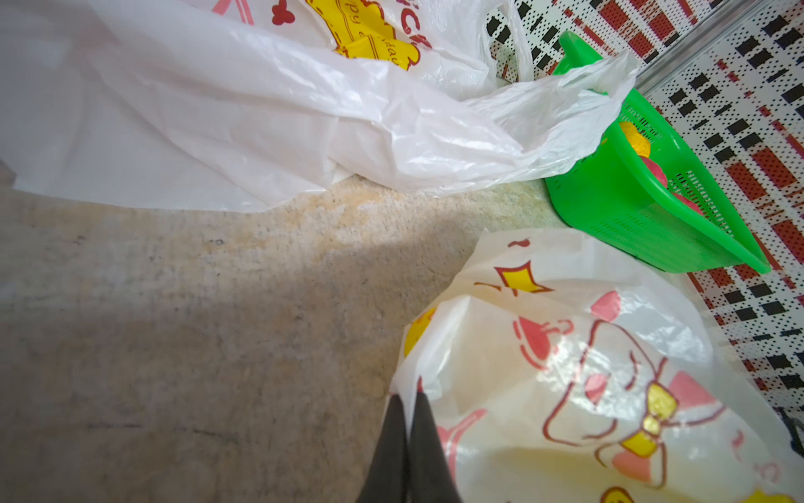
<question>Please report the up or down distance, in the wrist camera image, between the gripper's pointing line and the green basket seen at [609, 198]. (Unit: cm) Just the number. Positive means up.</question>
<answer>+0.2</answer>
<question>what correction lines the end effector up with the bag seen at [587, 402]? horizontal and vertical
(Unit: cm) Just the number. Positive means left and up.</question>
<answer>-6.2, +0.1</answer>
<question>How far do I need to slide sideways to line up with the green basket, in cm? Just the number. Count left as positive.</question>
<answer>-20.7</answer>
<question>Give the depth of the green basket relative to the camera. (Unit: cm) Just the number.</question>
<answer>28.5</answer>
